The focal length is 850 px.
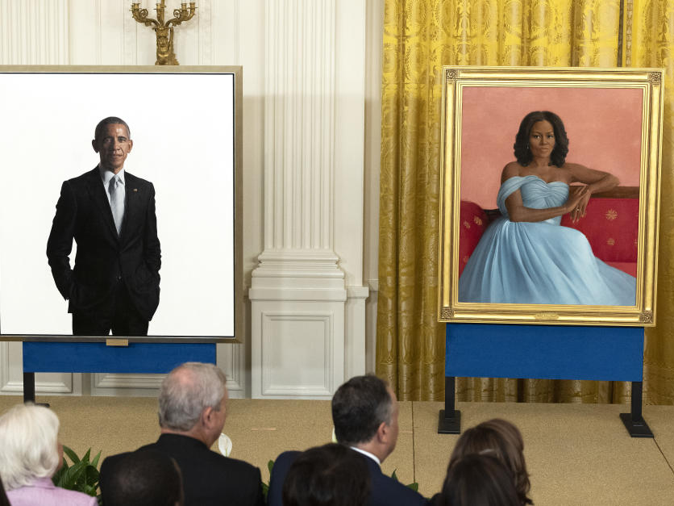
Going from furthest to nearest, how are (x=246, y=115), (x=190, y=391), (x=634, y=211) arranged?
(x=246, y=115)
(x=634, y=211)
(x=190, y=391)

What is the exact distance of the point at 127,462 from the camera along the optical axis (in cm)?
208

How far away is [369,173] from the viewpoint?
6208mm

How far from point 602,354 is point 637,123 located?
4.63ft

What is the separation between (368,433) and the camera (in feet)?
9.08

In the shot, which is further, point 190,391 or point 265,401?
point 265,401

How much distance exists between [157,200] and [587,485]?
9.83 feet

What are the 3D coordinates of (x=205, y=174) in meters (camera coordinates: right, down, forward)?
(-0.82, -0.49, 5.31)

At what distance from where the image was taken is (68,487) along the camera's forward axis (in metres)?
3.23

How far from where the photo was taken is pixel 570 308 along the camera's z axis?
203 inches

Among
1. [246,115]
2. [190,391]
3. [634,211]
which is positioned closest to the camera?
[190,391]

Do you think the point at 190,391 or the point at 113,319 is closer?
the point at 190,391

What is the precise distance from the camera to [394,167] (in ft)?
19.8

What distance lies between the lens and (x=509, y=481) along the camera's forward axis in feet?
7.02

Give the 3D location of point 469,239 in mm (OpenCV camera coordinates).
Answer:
(804, -83, 5179)

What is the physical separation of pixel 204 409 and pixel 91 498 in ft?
1.63

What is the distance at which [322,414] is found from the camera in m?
5.68

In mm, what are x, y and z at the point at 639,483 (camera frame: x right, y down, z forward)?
(1590, 1207, 4500)

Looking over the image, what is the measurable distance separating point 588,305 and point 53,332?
334cm

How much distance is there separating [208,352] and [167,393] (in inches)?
102

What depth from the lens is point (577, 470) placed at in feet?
15.3

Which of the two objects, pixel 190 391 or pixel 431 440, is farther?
pixel 431 440

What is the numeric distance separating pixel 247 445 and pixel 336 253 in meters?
1.64
